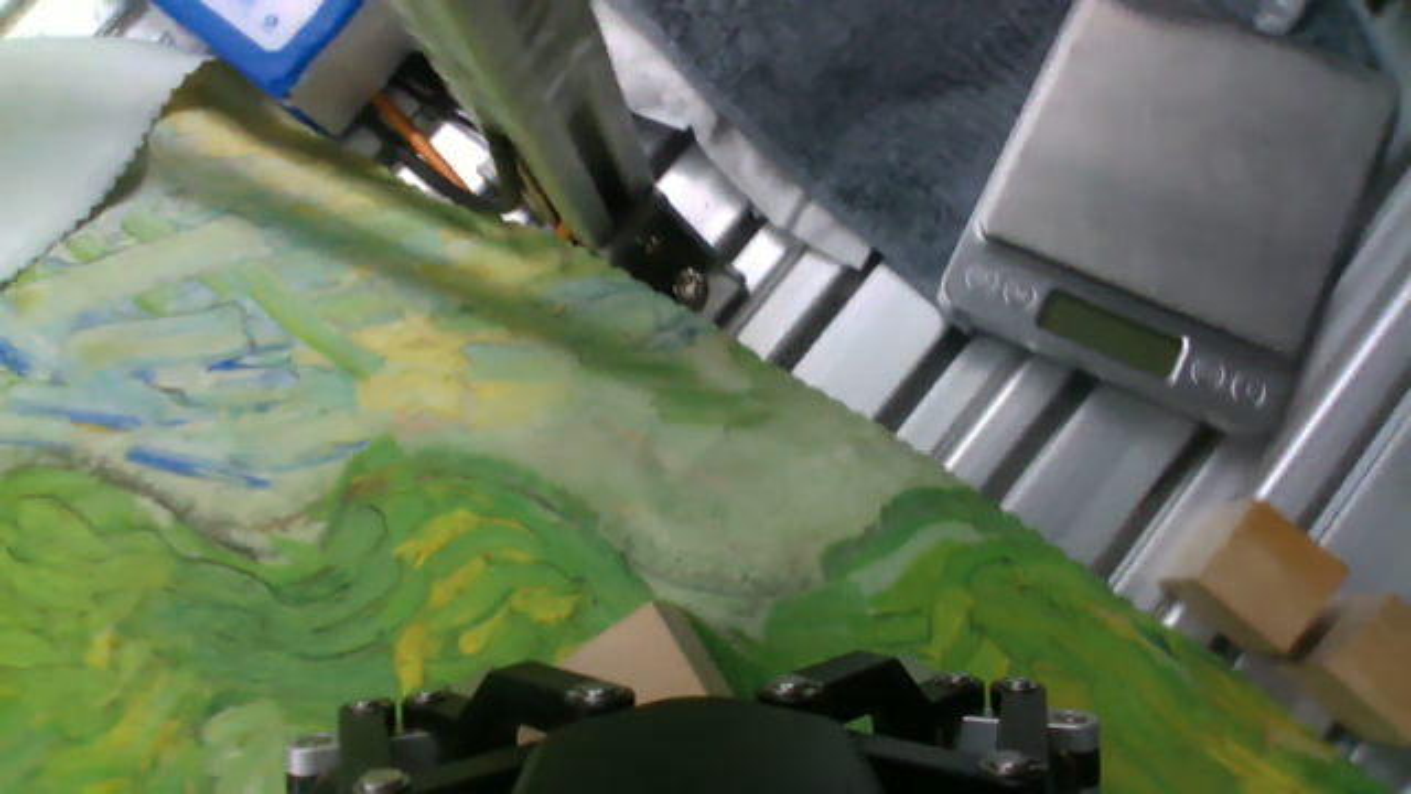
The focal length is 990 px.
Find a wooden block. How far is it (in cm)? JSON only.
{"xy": [1257, 576], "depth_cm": 27.9}
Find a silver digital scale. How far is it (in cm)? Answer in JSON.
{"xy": [1149, 256], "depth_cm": 30.8}
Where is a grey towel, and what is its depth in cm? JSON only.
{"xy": [869, 89], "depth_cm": 33.3}
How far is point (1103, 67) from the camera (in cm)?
32.2
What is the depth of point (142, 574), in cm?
32.6
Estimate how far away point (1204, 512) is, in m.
0.311
